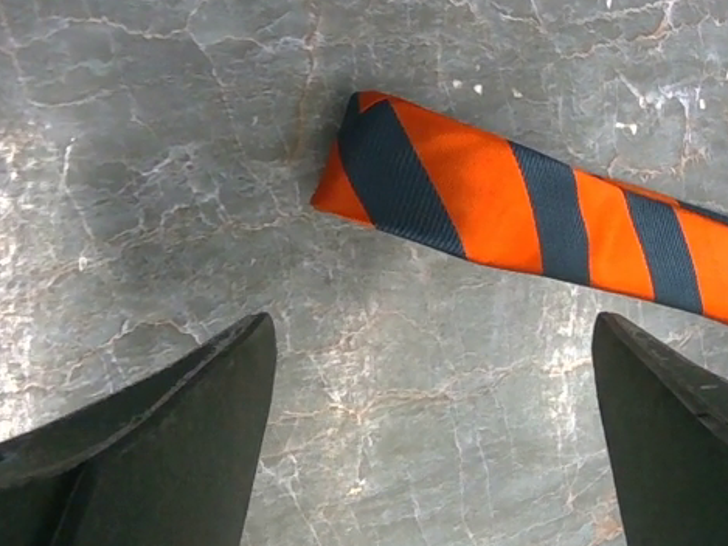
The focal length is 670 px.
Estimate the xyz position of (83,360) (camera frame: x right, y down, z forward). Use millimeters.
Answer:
(-73, 23, 187)

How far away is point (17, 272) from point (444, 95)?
12.4 centimetres

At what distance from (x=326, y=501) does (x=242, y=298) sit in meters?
0.07

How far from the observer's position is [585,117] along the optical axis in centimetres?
21.4

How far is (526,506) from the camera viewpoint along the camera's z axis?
9.40 inches

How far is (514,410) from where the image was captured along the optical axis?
229mm

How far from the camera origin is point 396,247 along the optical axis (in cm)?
20.5

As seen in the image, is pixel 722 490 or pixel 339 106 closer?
pixel 722 490

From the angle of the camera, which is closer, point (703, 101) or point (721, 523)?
point (721, 523)

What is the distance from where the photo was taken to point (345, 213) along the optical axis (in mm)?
187

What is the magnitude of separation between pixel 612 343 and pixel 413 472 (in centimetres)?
11.1

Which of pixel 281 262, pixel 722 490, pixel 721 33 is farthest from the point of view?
pixel 721 33

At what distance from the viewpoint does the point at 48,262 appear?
0.18 m

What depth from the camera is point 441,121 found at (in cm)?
18.8

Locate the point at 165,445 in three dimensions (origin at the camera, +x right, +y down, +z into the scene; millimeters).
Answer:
(-26, 23, 94)

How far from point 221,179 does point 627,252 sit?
13.0 cm

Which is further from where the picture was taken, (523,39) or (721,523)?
(523,39)

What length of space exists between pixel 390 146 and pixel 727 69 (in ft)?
0.45

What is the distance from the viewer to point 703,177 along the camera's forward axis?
23.2 centimetres

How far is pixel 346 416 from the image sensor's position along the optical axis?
0.21 m

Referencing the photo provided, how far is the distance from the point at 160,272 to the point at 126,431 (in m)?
0.10

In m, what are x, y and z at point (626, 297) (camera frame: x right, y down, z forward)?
(0.094, 0.009, 0.232)

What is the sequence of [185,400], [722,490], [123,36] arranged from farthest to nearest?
1. [123,36]
2. [185,400]
3. [722,490]
